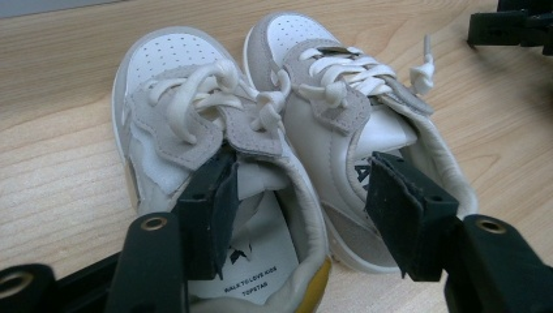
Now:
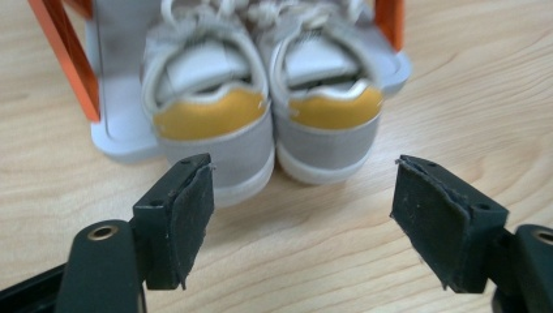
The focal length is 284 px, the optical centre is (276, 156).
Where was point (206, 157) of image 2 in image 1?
on the gripper
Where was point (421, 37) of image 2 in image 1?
out of view
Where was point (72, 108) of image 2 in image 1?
out of view
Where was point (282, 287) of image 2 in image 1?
[59, 162]
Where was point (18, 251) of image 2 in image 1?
out of view
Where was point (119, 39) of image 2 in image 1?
out of view
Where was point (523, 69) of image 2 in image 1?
out of view
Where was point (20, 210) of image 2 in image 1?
out of view
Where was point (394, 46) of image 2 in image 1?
out of view
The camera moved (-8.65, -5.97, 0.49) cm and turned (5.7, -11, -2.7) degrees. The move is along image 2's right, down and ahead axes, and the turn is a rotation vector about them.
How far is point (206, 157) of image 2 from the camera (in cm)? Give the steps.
Match in image 1: it moves with the camera, so can't triangulate
Depth by eye ~ 9.1 cm
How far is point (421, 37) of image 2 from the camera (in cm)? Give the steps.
Match in image 1: out of view, so can't triangulate
Depth by eye ~ 26.1 cm
